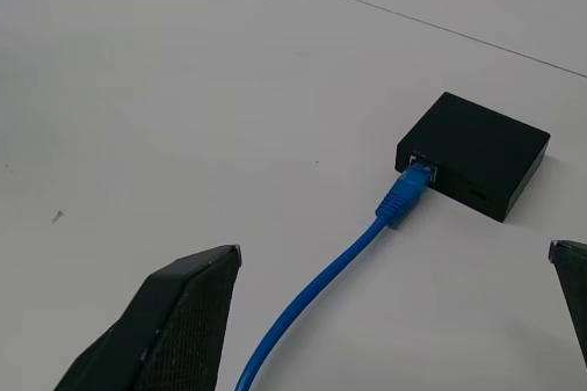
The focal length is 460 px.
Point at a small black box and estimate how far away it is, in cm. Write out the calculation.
Position in the image: (486, 153)
Edge pixels: (416, 123), (528, 179)
Size in the image = sqrt((528 - 416)^2 + (179 - 123)^2) = 125 px
Actual size ≈ 5.2 cm
Depth = focal length * actual size / size in the image = 460 * 5.2 / 125 = 19.1 cm
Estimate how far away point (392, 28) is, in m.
0.287
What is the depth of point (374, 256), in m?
0.178
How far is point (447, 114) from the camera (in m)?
0.203
